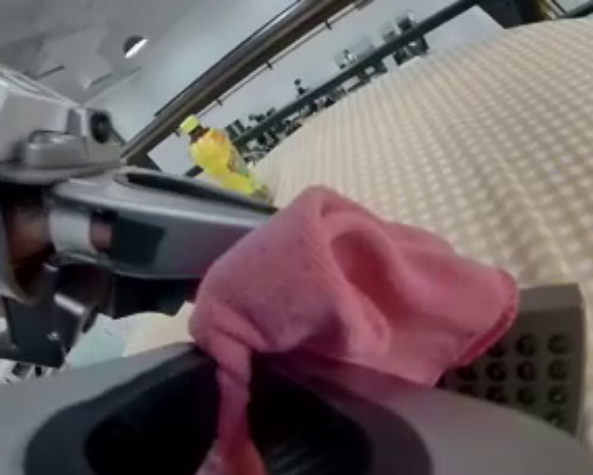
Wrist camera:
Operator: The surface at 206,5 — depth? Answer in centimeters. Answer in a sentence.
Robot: From where the picture was taken, the surface at 206,5 is about 493.5 cm away.
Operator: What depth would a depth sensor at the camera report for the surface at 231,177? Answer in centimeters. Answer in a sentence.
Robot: Looking through the camera, the surface at 231,177 is about 56.4 cm away.
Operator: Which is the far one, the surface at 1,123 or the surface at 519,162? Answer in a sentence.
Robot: Of the surface at 1,123 and the surface at 519,162, the more distant from the viewpoint is the surface at 519,162.
